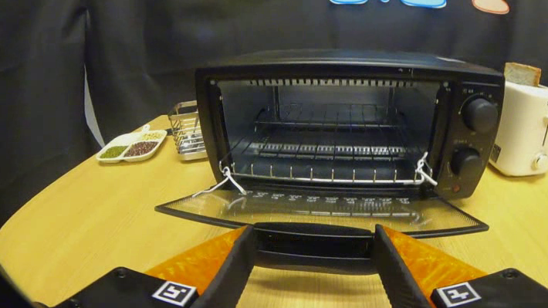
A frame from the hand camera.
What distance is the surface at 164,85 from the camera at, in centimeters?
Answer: approximately 75.1 cm
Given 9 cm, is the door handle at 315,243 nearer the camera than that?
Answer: no
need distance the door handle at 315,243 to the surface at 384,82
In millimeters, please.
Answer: approximately 173 mm
